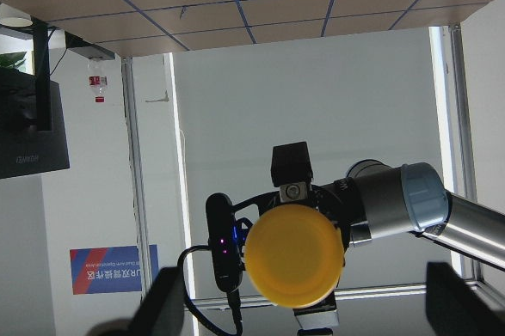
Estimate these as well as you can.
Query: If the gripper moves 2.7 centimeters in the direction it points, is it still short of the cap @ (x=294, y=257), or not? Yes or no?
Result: yes
